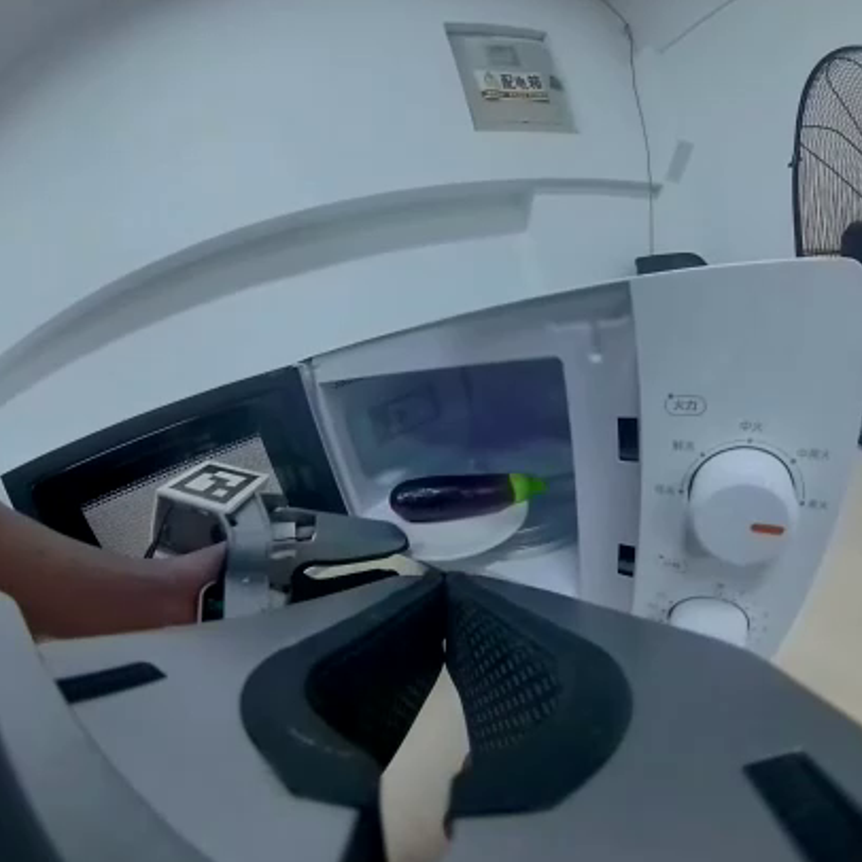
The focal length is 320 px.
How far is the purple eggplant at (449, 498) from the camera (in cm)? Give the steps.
Physical size ≈ 14.7 cm
Opposite edges: (389, 501), (531, 496)
Apparent size = √((531 − 389)² + (501 − 496)²) = 142 px
Depth = focal length × physical size ÷ apparent size = 320 × 14.7 ÷ 142 = 33.1 cm
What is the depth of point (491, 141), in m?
0.94
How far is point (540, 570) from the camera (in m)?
0.24
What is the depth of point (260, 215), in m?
0.84
